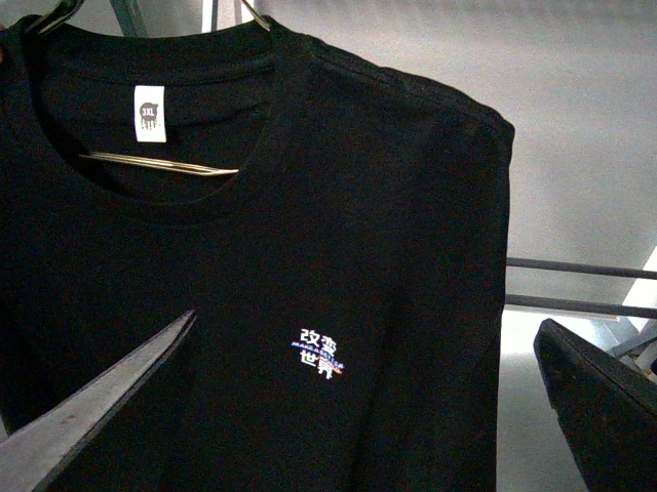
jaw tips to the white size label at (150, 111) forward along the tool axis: 17.8 centimeters
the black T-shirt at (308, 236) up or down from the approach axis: down
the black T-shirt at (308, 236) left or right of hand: left
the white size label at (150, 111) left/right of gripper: left
